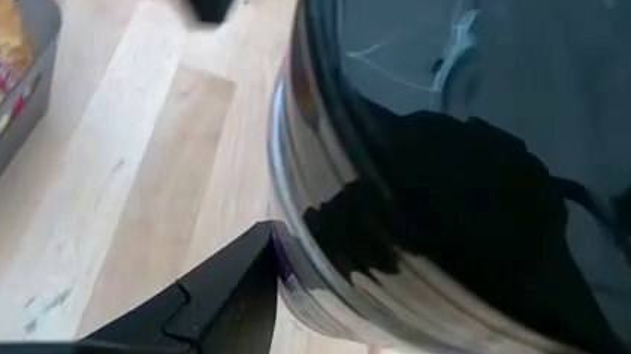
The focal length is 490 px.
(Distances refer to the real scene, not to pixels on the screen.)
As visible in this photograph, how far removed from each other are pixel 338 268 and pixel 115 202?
0.285 meters

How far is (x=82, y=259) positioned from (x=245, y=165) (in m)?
0.129

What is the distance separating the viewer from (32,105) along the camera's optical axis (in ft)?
0.945

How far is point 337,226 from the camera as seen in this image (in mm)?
66

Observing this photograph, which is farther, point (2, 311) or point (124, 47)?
point (124, 47)

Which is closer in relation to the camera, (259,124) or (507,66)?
(507,66)

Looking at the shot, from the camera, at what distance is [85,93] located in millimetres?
345

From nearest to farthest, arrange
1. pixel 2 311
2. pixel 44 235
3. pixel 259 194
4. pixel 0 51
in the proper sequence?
pixel 0 51, pixel 2 311, pixel 44 235, pixel 259 194

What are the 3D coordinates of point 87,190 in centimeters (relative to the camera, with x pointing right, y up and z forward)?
(-14.9, -0.8, 31.9)

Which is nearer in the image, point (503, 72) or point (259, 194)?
point (503, 72)

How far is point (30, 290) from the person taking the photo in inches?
11.22

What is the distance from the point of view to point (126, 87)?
360 mm

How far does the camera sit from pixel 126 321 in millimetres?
65

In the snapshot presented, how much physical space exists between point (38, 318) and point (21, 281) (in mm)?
24

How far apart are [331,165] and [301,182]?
0.037 ft

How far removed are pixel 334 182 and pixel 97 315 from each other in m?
0.278

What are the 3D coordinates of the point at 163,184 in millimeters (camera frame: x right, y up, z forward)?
(-106, -5, 341)

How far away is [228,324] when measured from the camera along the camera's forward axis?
0.226ft

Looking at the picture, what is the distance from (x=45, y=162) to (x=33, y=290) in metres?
0.082

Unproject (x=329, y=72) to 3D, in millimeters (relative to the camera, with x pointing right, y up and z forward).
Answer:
(2, 12, 56)

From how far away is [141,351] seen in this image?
46 mm

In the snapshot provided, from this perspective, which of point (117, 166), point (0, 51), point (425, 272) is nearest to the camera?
point (425, 272)

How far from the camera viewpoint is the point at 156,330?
62mm
